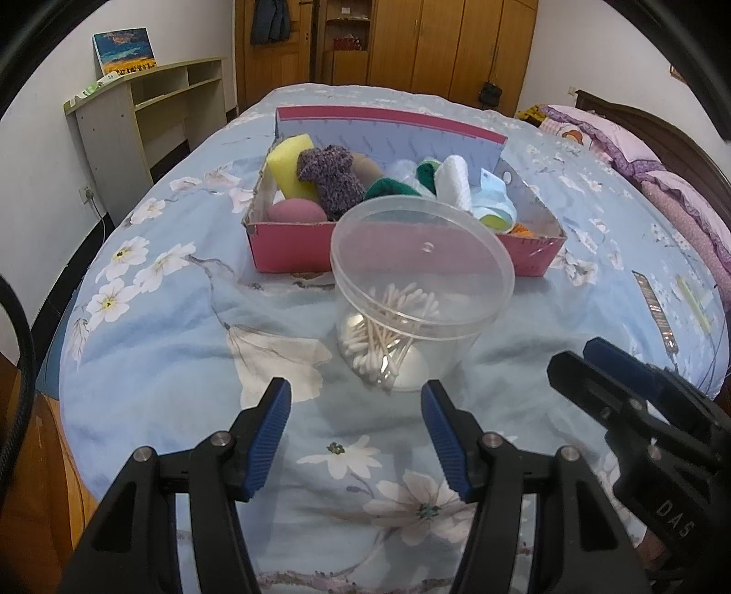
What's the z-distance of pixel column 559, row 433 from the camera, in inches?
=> 5.7 in
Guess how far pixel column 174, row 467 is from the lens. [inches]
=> 2.5 in
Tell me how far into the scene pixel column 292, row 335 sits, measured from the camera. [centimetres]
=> 17.6 cm
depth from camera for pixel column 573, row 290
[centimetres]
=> 22.4 cm
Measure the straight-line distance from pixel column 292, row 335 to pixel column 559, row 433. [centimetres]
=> 20.1 cm
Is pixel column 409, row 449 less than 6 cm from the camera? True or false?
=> false
